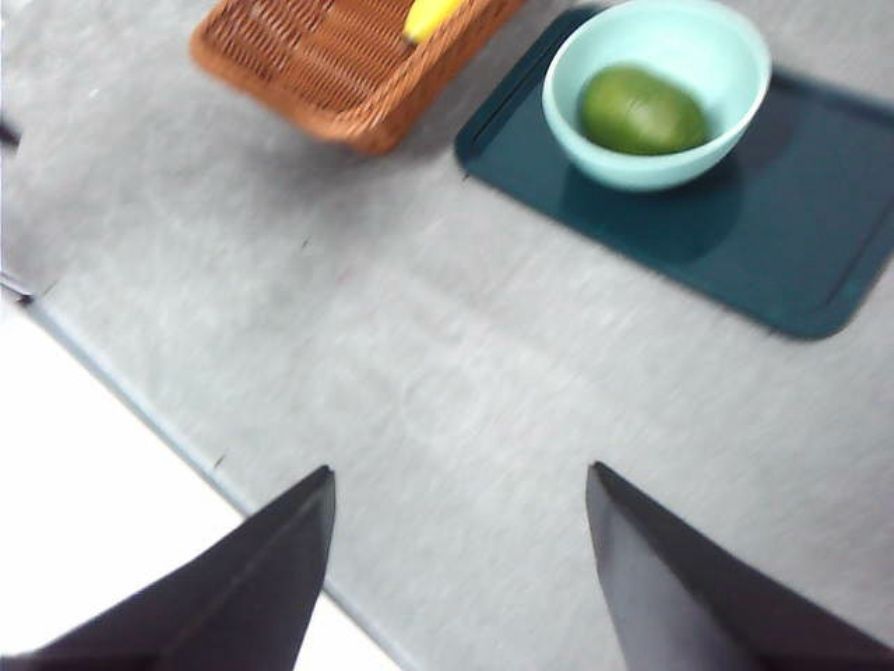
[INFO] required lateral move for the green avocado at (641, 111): right
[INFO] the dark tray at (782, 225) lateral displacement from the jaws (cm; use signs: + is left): -18.6
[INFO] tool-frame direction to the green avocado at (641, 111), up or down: up
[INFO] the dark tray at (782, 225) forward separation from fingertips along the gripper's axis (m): 0.257
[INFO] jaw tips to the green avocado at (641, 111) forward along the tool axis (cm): 27.2
